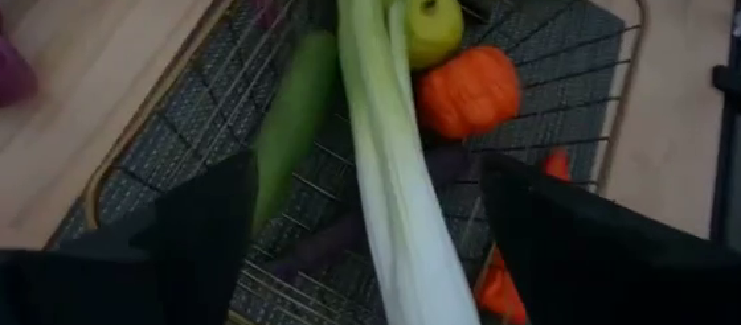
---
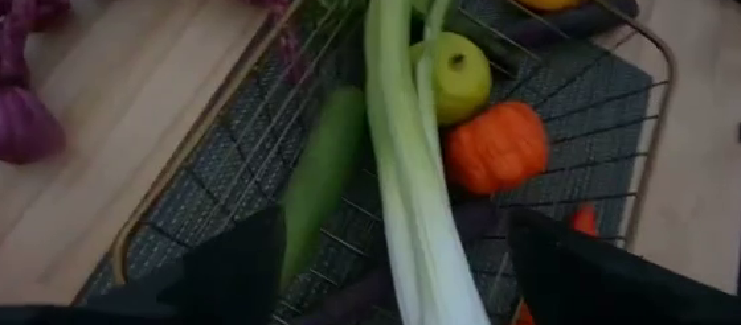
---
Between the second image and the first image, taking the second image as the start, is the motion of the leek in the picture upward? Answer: Yes
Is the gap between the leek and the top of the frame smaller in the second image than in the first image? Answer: No
